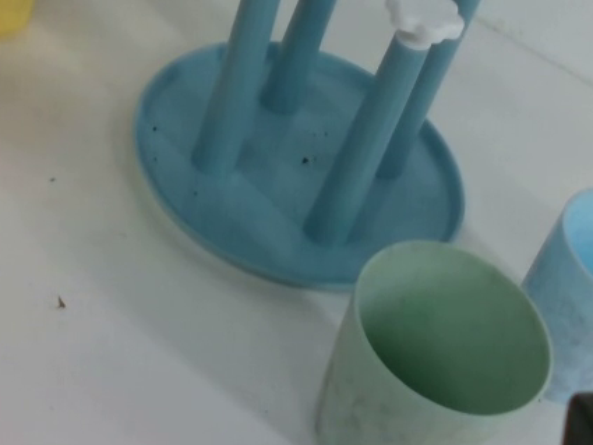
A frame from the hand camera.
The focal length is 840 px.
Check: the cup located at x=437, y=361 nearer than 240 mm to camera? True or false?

false

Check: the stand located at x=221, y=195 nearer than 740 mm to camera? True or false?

true

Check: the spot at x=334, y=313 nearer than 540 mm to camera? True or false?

true

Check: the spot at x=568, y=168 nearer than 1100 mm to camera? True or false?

true

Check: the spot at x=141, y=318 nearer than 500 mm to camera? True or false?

true

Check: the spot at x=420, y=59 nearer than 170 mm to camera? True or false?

false

